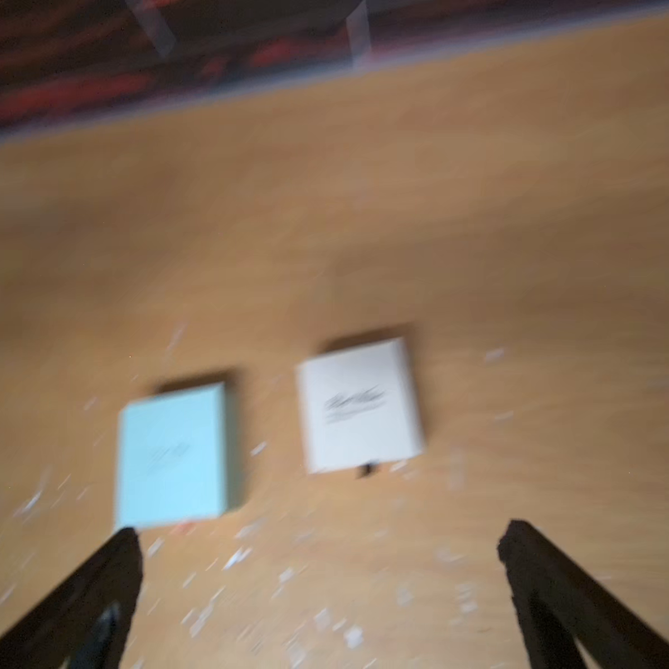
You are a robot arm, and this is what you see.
I'd like the distance from the camera to the drawer-style jewelry box at pixel (357, 406). (Unit: centimeters) about 27.7 cm
In this image, how far are the gripper's fingertips from the pale teal box at pixel (171, 457)? (Unit: centimeters) about 23.9 cm
Operator question: is the drawer-style jewelry box at pixel (357, 406) to the gripper's left in this view? no
